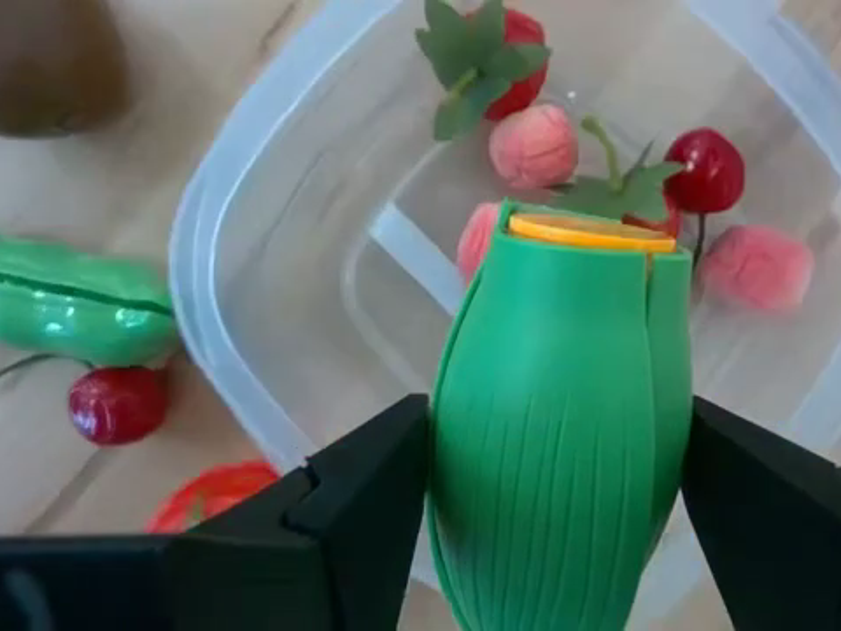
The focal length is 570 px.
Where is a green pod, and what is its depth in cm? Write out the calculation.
Position in the image: (39, 307)
Edge pixels: (40, 353), (63, 246)
Size in the image = √((63 - 40)² + (353 - 246)²) = 109 px
Actual size ≈ 3.0 cm
Depth = focal length · actual size / size in the image = 570 · 3.0 / 109 = 15.7 cm
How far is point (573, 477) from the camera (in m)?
0.085
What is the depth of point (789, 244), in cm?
17.2
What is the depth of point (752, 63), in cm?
15.2
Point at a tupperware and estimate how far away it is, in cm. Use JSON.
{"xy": [197, 246], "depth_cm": 13.6}
